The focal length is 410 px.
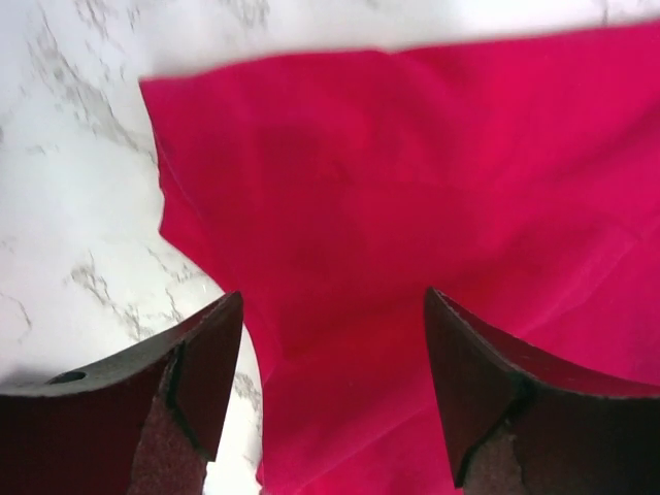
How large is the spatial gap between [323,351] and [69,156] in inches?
5.84

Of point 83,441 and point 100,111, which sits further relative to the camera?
point 100,111

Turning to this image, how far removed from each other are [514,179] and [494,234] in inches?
1.09

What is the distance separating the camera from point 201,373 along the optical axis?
10.3 cm

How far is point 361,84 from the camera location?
179 millimetres

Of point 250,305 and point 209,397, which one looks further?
point 250,305

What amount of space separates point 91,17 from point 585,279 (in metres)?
0.250

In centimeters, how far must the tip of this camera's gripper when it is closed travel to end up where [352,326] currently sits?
5.1

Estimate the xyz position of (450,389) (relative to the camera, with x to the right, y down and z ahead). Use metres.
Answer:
(0.033, 0.040, 0.116)

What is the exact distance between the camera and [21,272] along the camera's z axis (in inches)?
7.72

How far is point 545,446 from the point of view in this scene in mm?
64

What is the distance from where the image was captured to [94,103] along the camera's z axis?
0.591ft

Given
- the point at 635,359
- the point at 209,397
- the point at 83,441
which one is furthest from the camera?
the point at 635,359

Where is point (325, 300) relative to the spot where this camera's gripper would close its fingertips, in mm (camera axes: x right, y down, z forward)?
(-3, 7, 49)

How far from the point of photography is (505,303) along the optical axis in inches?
7.22

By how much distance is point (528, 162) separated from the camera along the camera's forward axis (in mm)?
191

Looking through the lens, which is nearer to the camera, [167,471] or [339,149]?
[167,471]

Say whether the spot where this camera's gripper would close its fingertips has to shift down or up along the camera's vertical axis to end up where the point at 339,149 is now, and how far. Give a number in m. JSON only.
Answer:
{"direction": "up", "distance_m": 0.064}

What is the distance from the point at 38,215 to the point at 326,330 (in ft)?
0.486

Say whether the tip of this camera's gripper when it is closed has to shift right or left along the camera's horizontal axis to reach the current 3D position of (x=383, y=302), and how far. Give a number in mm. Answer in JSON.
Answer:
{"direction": "right", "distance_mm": 25}

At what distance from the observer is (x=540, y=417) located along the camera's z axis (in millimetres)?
65

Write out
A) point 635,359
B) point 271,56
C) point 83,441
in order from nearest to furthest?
point 83,441, point 271,56, point 635,359

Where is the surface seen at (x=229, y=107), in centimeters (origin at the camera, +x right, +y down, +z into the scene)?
(-4.5, -6.0, 17.2)

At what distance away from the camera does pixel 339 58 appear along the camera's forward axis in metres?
0.177

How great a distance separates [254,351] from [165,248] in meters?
0.069

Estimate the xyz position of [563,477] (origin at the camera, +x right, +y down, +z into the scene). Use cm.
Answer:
(3.6, 3.6, 6.3)

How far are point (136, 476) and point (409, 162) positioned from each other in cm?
15.8
